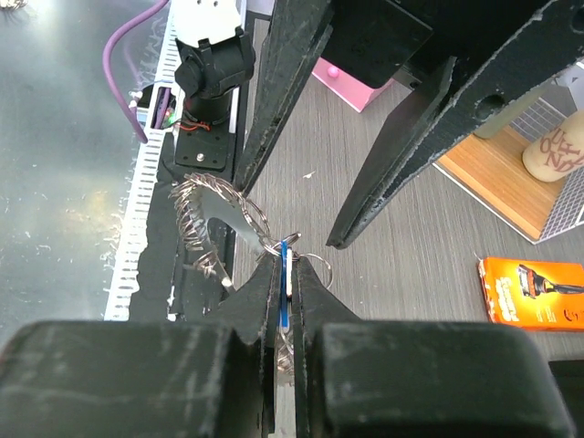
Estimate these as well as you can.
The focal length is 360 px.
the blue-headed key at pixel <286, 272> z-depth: 5.0 in
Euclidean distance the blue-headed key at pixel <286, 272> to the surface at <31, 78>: 22.0 in
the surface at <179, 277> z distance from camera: 17.1 in
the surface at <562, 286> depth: 21.0 in
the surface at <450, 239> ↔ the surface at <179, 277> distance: 15.7 in
